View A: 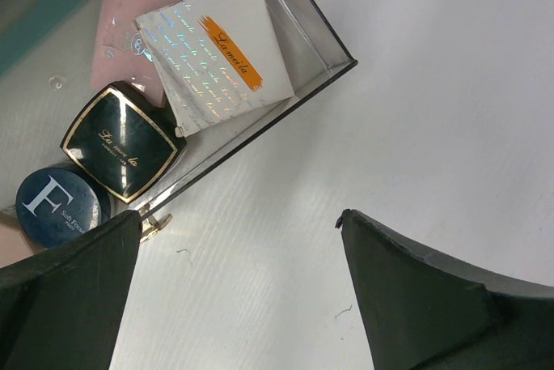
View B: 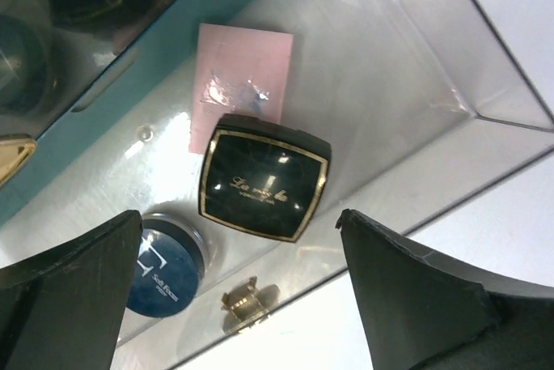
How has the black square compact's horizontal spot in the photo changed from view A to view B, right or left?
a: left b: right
b

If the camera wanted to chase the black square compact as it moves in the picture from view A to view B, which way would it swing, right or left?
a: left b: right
b

